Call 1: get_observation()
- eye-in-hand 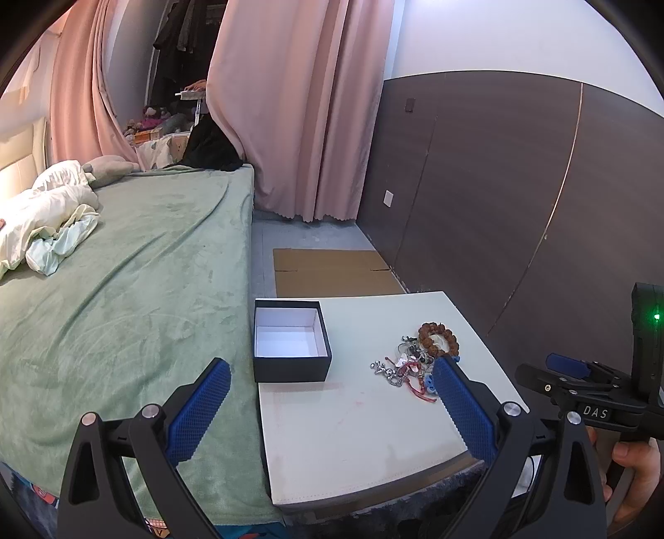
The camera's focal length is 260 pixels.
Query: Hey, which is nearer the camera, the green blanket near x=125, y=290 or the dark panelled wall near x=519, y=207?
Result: green blanket
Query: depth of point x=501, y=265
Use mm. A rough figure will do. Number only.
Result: 757
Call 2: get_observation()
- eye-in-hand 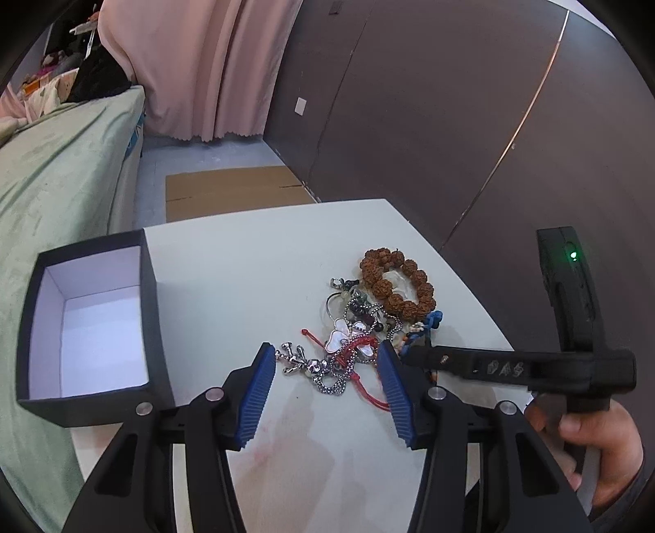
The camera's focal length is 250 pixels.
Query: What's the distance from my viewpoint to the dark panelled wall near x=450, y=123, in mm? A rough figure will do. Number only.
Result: 549
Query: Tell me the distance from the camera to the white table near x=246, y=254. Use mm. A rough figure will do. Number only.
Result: 236
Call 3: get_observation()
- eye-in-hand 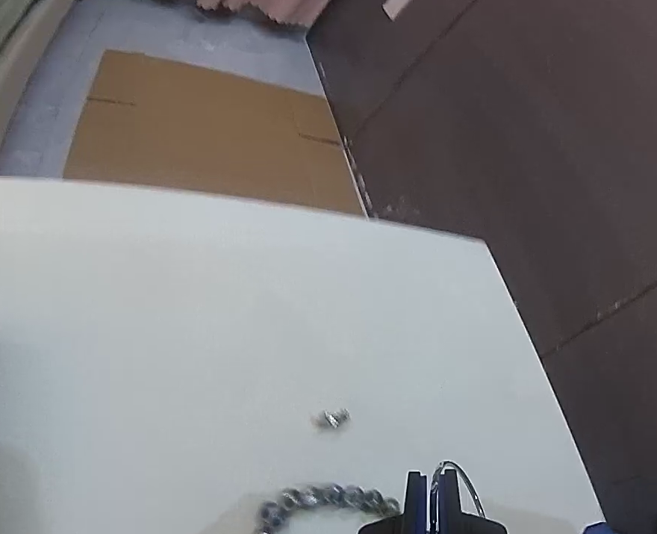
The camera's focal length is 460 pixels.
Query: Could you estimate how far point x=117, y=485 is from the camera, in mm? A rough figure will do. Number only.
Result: 139
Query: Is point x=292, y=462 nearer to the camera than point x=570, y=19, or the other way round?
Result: point x=292, y=462
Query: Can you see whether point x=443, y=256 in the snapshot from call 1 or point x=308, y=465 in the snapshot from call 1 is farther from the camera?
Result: point x=443, y=256 in the snapshot from call 1
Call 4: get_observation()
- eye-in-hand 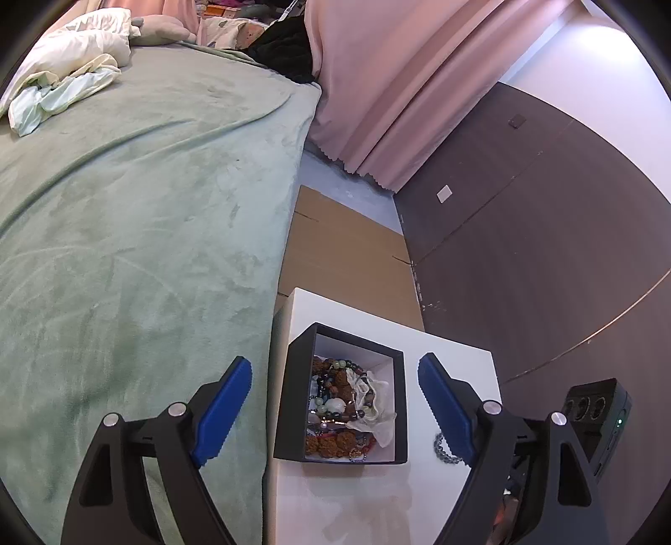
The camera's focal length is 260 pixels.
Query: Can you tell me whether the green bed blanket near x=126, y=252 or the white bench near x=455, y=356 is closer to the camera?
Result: green bed blanket
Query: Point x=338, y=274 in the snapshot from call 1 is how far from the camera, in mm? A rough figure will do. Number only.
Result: 1419
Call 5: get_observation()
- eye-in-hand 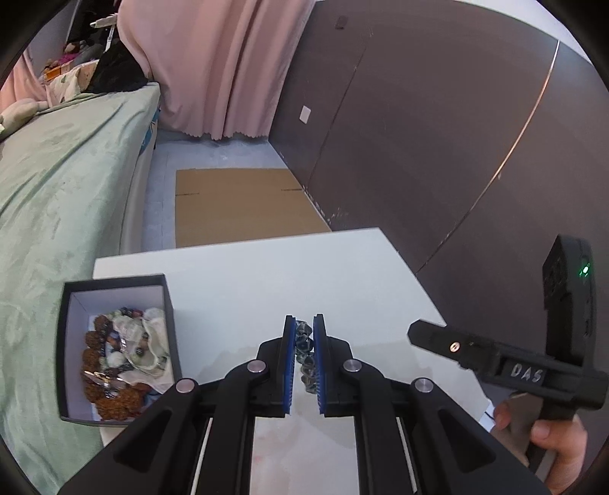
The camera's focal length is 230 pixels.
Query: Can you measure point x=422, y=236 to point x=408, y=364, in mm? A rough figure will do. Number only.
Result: 550
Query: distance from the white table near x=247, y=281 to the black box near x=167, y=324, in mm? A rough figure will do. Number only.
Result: 122
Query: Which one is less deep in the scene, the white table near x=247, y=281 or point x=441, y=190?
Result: white table near x=247, y=281
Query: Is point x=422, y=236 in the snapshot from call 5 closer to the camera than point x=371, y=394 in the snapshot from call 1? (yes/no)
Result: No.
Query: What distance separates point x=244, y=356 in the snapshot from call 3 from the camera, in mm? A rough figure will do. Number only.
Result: 197
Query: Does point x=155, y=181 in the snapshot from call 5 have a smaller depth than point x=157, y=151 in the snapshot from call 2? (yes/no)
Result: Yes.
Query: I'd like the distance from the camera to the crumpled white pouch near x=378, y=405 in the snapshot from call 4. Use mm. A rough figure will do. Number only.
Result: 233
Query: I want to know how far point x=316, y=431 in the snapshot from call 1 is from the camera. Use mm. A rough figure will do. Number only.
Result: 292
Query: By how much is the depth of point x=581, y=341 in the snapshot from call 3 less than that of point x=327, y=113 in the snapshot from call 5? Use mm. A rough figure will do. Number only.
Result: 380
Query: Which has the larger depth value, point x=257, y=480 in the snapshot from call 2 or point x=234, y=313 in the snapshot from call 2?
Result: point x=234, y=313 in the snapshot from call 2
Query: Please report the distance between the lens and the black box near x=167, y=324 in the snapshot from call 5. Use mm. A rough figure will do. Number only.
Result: 144
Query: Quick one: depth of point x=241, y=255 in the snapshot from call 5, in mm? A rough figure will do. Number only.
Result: 280
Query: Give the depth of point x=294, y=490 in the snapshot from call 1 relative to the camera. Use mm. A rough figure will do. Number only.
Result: 219
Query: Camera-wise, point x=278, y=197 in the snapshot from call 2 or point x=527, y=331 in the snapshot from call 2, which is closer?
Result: point x=527, y=331 in the snapshot from call 2
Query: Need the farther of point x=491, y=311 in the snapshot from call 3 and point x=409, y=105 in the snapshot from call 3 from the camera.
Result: point x=409, y=105 in the snapshot from call 3
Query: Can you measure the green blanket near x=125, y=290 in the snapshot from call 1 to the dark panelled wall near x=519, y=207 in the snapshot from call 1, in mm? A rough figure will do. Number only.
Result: 1132
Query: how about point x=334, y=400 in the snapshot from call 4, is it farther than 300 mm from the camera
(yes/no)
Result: No.
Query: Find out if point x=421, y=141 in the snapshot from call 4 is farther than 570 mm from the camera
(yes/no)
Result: Yes.
